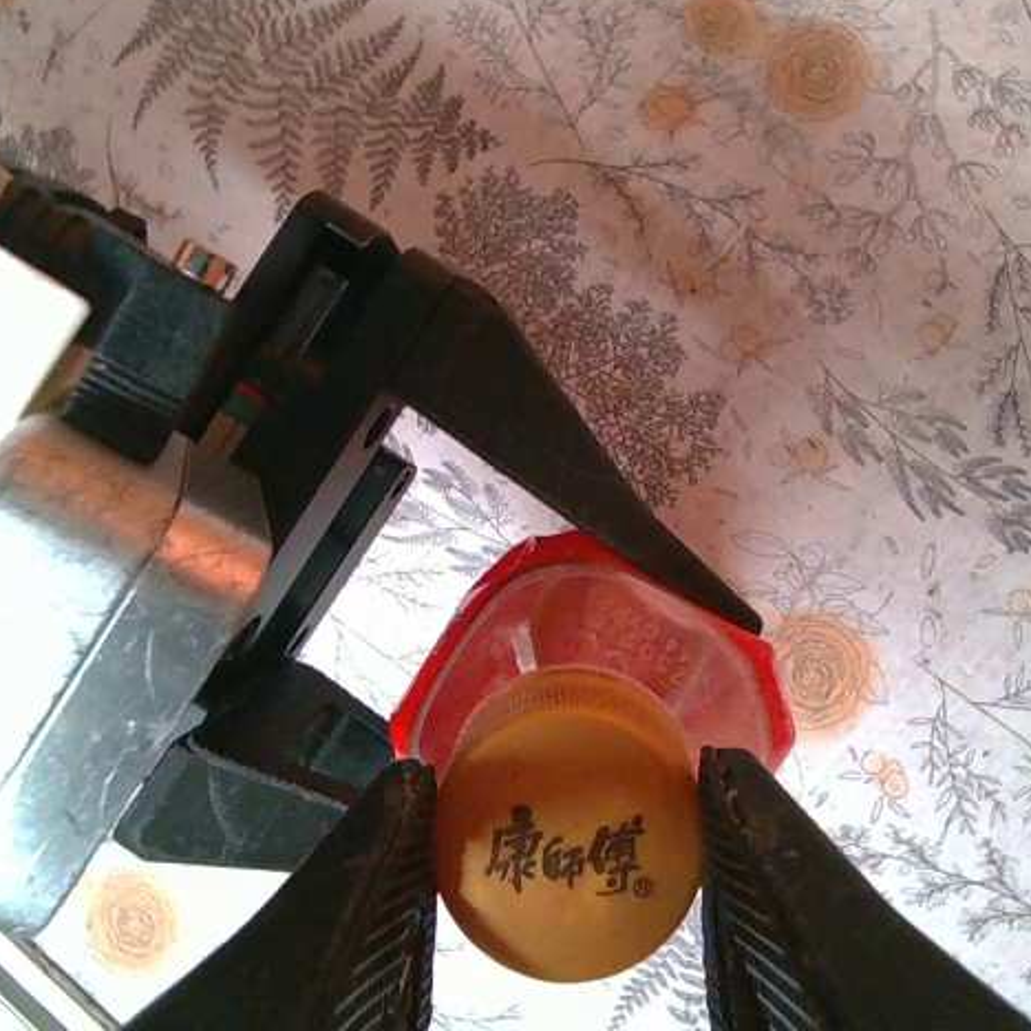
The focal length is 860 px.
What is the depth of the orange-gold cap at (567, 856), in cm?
9.0
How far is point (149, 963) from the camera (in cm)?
31.6
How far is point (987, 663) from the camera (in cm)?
29.7
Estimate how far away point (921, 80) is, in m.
0.311
